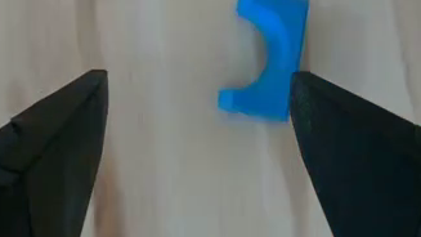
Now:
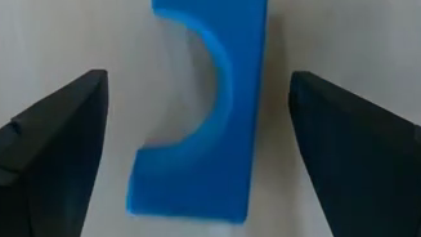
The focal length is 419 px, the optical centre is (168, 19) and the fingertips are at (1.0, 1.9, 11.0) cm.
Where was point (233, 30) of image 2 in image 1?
[289, 24]
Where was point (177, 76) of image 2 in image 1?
[245, 51]
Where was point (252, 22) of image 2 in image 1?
[298, 21]
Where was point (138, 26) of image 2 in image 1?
[226, 21]
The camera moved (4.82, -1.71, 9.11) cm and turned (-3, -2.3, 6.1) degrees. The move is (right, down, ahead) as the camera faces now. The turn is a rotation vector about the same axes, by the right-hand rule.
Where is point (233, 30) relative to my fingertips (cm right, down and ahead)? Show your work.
In image 1: (289, 24)
Lens distortion: small
Without the rotation = (289, 24) rotated by (3, 2.3, -6.1) degrees = (306, -12)
Disparity in x = 306 − 233 = 73 px
Pixels from centre = 306 − 168 = 138 px
Depth = (focal length × move right − pixels from centre × move ahead) / disparity = (419 × 4.82 − 138 × 9.11) / 73 = (2019.58 − 1257.18) / 73 = 762.4 / 73 = 10.4 cm
Right of the camera = (x − centre x) × depth / focal length = (233 − 168) × 10.4 / 419 = 1.6 cm
Down from the camera = (y − centre y) × depth / focal length = (30 − 19) × 10.4 / 419 = 0.3 cm
From the fingertips = (right, down, depth) − fingertips = (1.6, 0.3, 10.4) − (1.0, 1.9, 11.0) = (0.6, -1.6, -0.6) cm
Is that point where the fingertips would close? maybe
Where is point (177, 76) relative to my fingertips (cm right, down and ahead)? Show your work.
In image 1: (245, 51)
Lens distortion: small
Without the rotation = (245, 51) rotated by (3, 2.3, -6.1) degrees = (264, 20)
Disparity in x = 264 − 177 = 87 px
Pixels from centre = 264 − 168 = 96 px
Depth = (focal length × move right − pixels from centre × move ahead) / disparity = (419 × 4.82 − 96 × 9.11) / 87 = (2019.58 − 874.56) / 87 = 1145.02 / 87 = 13.2 cm
Right of the camera = (x − centre x) × depth / focal length = (177 − 168) × 13.2 / 419 = 0.3 cm
Down from the camera = (y − centre y) × depth / focal length = (76 − 19) × 13.2 / 419 = 1.8 cm
From the fingertips = (right, down, depth) − fingertips = (0.3, 1.8, 13.2) − (1.0, 1.9, 11.0) = (-0.7, -0.1, 2.2) cm
Is that point where the fingertips would close? no
